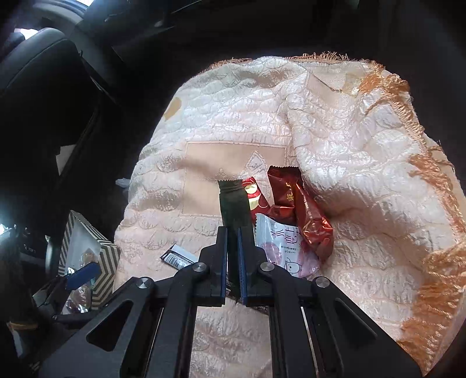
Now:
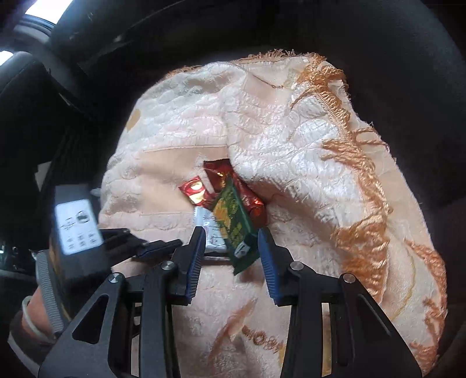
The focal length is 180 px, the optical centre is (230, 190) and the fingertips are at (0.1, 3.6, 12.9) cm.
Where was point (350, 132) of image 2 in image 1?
[427, 149]
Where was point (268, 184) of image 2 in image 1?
[351, 196]
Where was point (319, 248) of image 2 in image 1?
[393, 271]
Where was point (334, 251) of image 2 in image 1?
[410, 275]
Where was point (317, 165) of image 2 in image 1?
[407, 181]
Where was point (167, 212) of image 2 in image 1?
[213, 215]
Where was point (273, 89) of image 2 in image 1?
[332, 92]
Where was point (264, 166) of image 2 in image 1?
[347, 175]
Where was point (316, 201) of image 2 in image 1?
[411, 222]
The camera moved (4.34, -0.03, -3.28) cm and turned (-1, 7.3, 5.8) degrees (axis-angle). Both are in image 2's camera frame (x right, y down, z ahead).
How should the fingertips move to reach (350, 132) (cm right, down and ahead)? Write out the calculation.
Match in image 1: (427, 149)
Lens distortion: too large to triangulate
Depth by eye: about 12.5 cm
Right of the camera: about 10.4 cm
Down from the camera: about -5.0 cm
Offset = (right, down, depth) - fingertips = (10.4, -5.0, 12.5) - (0.1, 3.6, 12.9) = (10.3, -8.6, -0.4) cm
Between the fingers? no
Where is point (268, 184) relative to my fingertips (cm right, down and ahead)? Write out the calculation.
Match in image 1: (351, 196)
Lens distortion: too large to triangulate
Depth by eye: about 15.8 cm
Right of the camera = (x - centre x) * depth / focal length = (268 - 230) * 15.8 / 180 = 3.3 cm
Down from the camera = (y - centre y) * depth / focal length = (184 - 190) * 15.8 / 180 = -0.5 cm
Offset = (right, down, depth) - fingertips = (3.3, -0.5, 15.8) - (0.1, 3.6, 12.9) = (3.2, -4.1, 2.9) cm
Between the fingers? no
